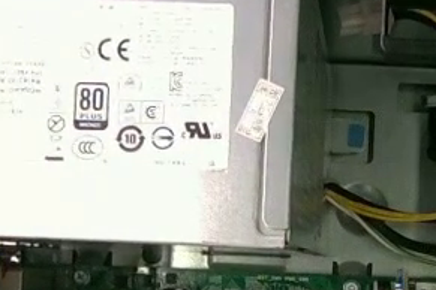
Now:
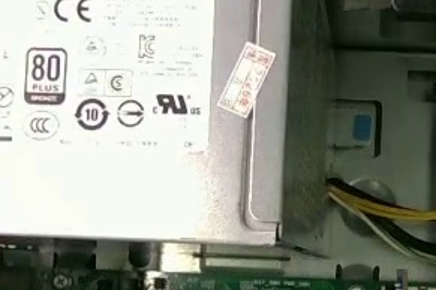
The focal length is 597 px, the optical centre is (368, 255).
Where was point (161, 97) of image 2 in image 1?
[188, 124]
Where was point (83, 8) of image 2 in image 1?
[122, 49]
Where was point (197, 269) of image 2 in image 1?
[205, 266]
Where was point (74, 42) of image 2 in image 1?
[115, 78]
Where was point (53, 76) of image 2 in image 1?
[97, 107]
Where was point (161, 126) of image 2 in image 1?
[188, 148]
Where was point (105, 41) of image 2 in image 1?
[141, 77]
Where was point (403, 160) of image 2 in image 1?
[394, 166]
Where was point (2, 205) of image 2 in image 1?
[55, 214]
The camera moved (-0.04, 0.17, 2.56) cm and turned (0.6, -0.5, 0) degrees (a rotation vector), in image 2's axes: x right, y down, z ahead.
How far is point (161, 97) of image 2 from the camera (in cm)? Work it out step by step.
In image 1: (188, 124)
Lens distortion: small
Corrected for the turn = (188, 124) rotated by (-0.6, 0.5, 0) degrees = (194, 131)
Parallax in y = 131 − 97 = 34 px
Pixels from centre = 131 − 255 = -124 px
Depth = (focal length × move down − pixels from centre × move ahead) / parallax = (597 × 0.17 − (-124) × 2.56) / 34 = (101.49 − (-317.44)) / 34 = 418.93 / 34 = 12.3 cm
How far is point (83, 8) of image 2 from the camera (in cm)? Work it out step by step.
In image 1: (122, 49)
Lens distortion: too large to triangulate
Depth ≈ 12.5 cm
